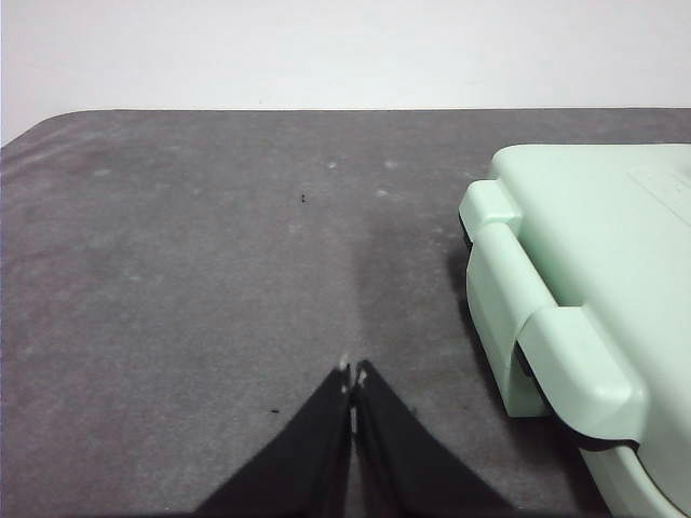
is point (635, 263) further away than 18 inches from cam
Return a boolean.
False
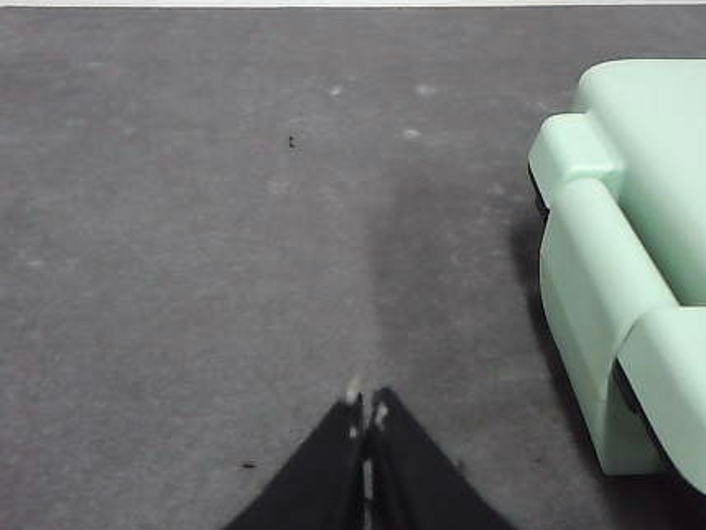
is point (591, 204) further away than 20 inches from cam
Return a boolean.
False
